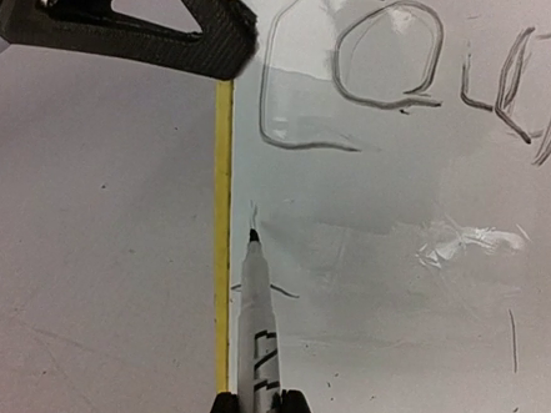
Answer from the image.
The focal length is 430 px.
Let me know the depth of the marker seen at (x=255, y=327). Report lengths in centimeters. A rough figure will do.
11 centimeters.
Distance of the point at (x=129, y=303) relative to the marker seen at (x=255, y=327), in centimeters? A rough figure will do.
18 centimeters.
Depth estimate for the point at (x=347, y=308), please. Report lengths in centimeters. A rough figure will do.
15 centimeters.
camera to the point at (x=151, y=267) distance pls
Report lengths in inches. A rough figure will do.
11 inches.
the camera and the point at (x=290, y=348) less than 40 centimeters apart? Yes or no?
Yes.
